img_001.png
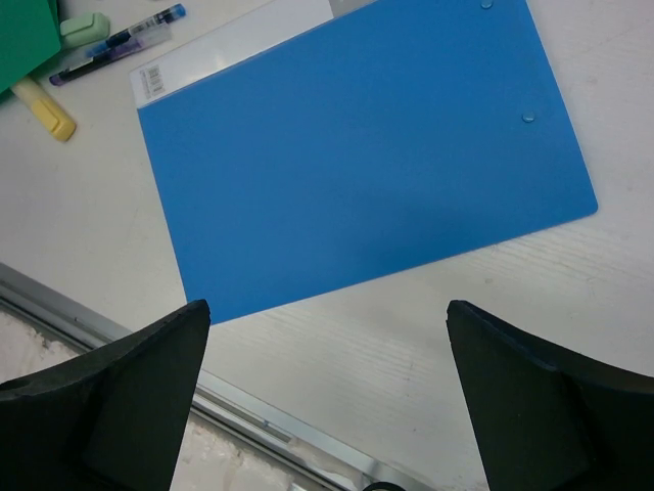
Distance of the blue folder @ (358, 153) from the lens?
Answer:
Approximately 29.9 centimeters.
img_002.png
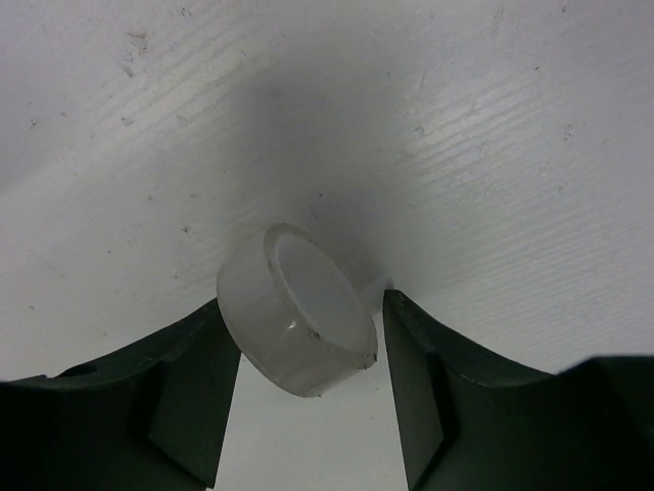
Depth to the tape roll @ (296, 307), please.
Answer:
Approximately 10.8 centimeters.
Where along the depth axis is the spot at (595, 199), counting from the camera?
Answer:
Approximately 13.0 centimeters.
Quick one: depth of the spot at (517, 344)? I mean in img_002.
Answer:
Approximately 16.3 centimeters.
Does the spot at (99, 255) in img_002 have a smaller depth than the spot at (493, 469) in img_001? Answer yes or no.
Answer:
No.
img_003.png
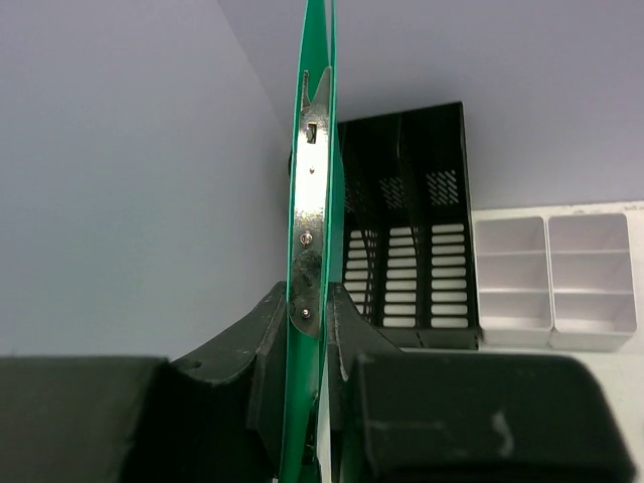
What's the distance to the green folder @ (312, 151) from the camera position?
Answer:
Approximately 13.5 centimeters.
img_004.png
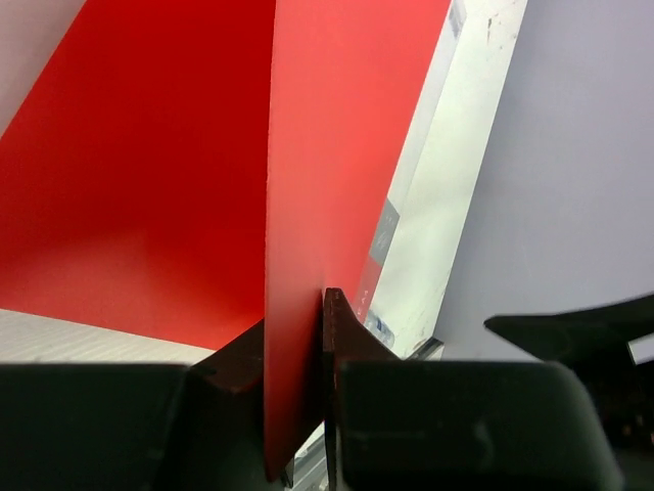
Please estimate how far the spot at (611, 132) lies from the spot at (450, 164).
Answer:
Approximately 22.3 centimeters.
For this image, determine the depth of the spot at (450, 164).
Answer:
Approximately 46.7 centimeters.
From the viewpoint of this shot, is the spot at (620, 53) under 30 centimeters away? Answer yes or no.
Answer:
No.
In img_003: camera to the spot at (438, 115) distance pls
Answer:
Approximately 55.7 centimeters.
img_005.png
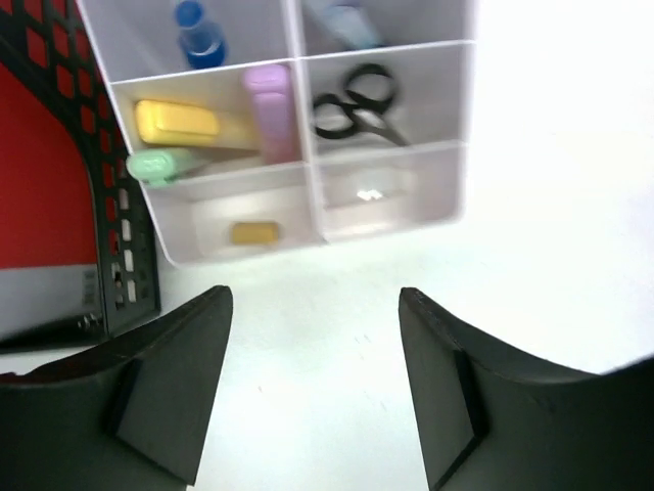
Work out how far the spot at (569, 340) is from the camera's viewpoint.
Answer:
Approximately 34.4 centimeters.
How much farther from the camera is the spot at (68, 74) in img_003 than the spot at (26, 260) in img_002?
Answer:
16.5 centimeters.
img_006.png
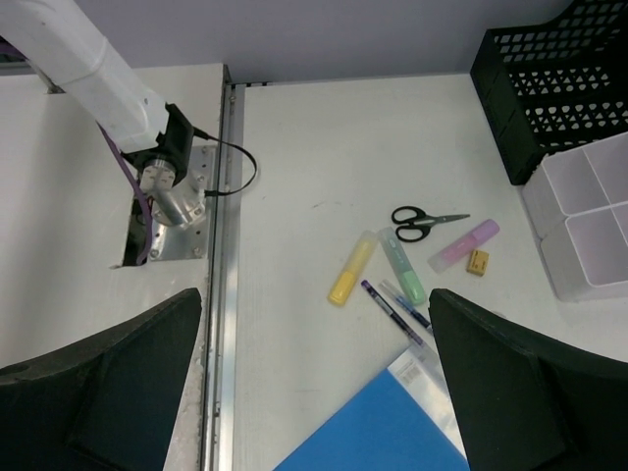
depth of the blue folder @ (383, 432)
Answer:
Approximately 44.1 centimeters.
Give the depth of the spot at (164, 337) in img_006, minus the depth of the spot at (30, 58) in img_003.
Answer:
-16.7 centimeters.
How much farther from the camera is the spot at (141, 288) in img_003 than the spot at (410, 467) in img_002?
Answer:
27.0 centimeters.
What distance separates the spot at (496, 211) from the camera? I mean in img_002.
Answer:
Approximately 13.2 centimeters.
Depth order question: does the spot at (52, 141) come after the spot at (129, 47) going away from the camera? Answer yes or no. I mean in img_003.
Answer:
No.
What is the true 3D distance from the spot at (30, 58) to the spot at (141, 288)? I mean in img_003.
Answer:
Approximately 20.1 centimeters.
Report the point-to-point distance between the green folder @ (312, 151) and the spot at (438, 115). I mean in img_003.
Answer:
Approximately 47.9 centimeters.
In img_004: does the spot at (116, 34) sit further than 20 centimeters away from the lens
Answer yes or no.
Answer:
No.
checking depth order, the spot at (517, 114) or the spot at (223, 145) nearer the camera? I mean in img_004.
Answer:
The spot at (223, 145).
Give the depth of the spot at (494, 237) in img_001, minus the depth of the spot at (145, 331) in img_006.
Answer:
16.7 centimeters.
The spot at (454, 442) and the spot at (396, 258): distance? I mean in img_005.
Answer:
Approximately 24.9 centimeters.
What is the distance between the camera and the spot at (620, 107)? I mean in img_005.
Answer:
Approximately 34.2 centimeters.
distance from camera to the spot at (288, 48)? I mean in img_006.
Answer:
Approximately 68.0 centimeters.
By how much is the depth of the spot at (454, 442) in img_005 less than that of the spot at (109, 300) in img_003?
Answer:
25.5 centimeters.
